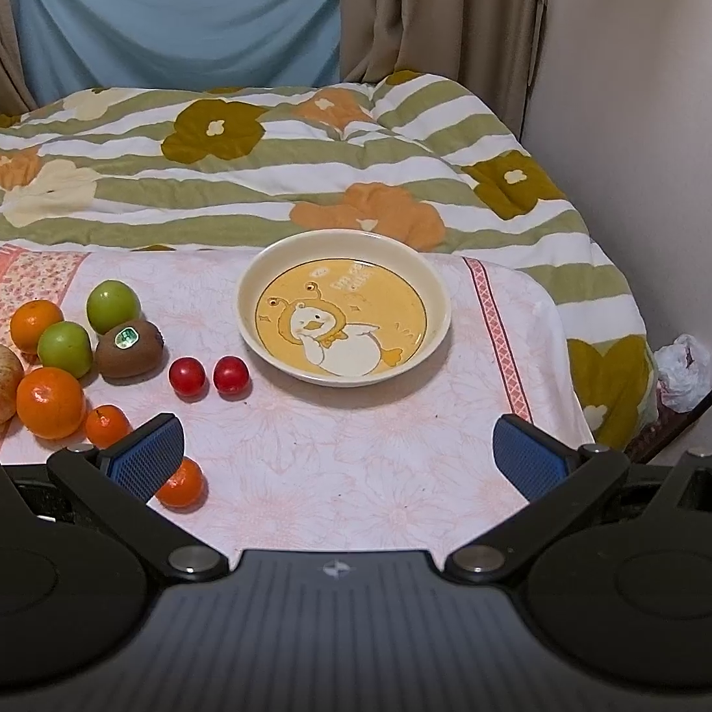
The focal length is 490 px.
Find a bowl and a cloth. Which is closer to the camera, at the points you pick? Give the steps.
Bowl: pixel (332, 306), depth ≈ 46.6 cm
Cloth: pixel (217, 2), depth ≈ 130.9 cm
Compare the depths: 46.6 < 130.9
Answer: bowl
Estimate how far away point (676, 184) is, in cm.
80.3
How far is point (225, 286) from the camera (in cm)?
48.9
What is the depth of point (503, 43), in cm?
130.7
